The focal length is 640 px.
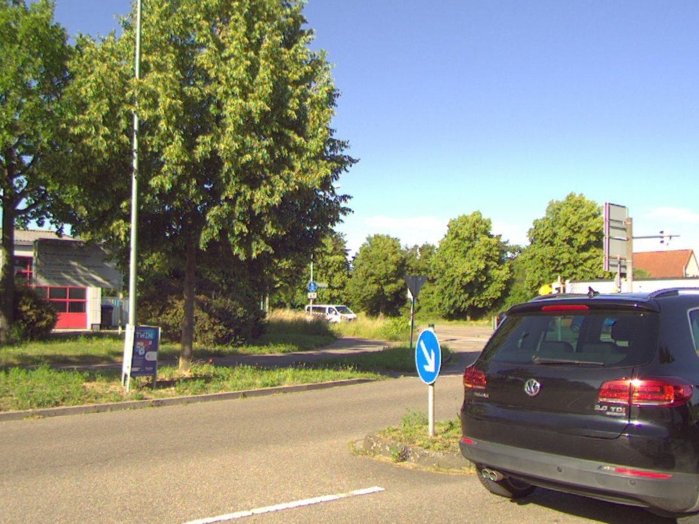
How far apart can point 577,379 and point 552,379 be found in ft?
0.67

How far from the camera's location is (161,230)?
570 inches

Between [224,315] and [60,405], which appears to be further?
[224,315]

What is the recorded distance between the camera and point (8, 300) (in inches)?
705

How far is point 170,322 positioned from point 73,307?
38.9ft

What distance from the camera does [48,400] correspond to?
31.1 ft

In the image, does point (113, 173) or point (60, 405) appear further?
point (113, 173)

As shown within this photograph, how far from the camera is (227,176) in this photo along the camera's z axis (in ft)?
38.9

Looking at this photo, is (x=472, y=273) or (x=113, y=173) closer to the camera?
(x=113, y=173)

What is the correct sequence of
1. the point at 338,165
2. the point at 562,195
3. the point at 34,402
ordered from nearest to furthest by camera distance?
the point at 34,402
the point at 338,165
the point at 562,195

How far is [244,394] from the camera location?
1165 cm

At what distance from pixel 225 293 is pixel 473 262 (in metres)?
50.1

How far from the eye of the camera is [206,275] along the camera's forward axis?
75.7 ft

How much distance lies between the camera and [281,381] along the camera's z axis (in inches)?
512

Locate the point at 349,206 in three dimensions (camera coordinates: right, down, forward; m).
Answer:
(-0.05, -1.13, 13.77)

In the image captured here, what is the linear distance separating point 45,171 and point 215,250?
15.9ft

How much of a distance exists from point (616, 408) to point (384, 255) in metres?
76.3

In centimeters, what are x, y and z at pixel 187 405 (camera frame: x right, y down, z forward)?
(-264, 224, 1001)

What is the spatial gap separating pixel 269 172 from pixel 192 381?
4.06m

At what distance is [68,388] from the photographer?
10.1 m

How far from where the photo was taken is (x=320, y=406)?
10148mm

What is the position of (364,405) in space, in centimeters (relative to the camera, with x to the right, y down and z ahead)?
(22, 226, 1046)

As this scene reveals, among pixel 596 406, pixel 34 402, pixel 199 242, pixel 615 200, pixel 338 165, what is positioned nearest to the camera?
pixel 596 406
